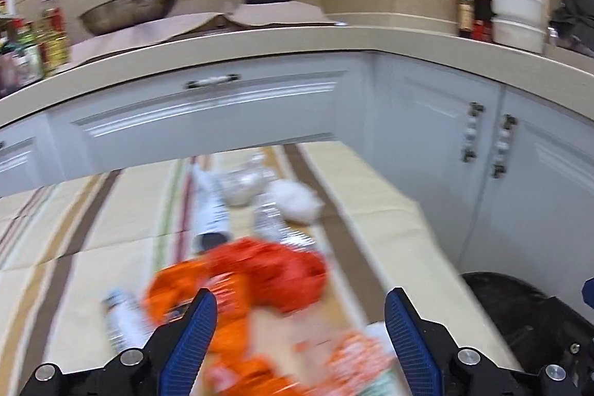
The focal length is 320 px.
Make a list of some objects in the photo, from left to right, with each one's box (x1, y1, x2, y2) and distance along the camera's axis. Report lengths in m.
- clear plastic bottle: [104, 289, 154, 353]; 0.185 m
- orange plastic bag: [144, 260, 207, 326]; 0.198 m
- white tube: [190, 164, 231, 252]; 0.274 m
- orange plastic bag: [203, 273, 250, 360]; 0.181 m
- white plastic bag: [268, 179, 324, 225]; 0.299 m
- black trash can: [462, 272, 567, 373]; 0.435 m
- white plastic container: [492, 17, 545, 54]; 0.651 m

